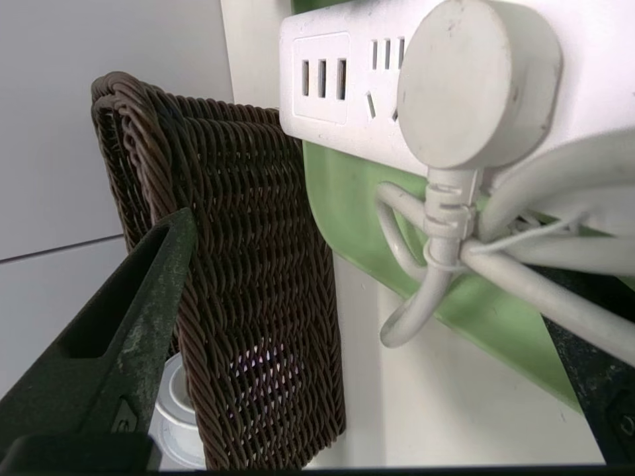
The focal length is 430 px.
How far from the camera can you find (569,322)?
0.072 meters

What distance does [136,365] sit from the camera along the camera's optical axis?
82 mm

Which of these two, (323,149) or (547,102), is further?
(323,149)

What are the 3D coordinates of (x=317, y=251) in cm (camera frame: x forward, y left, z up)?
(25.4, 0.0, -0.8)

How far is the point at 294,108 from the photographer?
18.0 centimetres

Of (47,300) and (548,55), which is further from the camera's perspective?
(47,300)

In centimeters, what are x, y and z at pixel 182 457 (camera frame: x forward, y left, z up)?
(26.7, 8.5, -13.8)

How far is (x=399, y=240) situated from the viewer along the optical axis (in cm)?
16.5

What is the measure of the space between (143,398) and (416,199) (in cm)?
8.0

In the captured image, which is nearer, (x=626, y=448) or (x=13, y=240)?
(x=626, y=448)

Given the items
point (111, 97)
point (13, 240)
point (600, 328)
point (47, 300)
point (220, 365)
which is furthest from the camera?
point (47, 300)

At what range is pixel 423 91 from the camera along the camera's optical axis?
8.7cm

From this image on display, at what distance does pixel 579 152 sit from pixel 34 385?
0.093m

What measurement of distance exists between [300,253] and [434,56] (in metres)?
0.173

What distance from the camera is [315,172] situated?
0.232m

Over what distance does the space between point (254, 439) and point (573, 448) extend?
0.546 ft

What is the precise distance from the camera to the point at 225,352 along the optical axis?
0.215 meters

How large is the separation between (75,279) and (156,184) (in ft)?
0.768

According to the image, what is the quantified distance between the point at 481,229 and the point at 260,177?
14.4 cm

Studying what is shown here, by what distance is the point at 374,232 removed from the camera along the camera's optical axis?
0.207 m

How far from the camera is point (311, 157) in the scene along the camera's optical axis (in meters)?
0.229

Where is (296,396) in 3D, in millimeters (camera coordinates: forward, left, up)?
(266, 13, -99)

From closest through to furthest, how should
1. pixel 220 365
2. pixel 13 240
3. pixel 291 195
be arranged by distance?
pixel 220 365, pixel 291 195, pixel 13 240
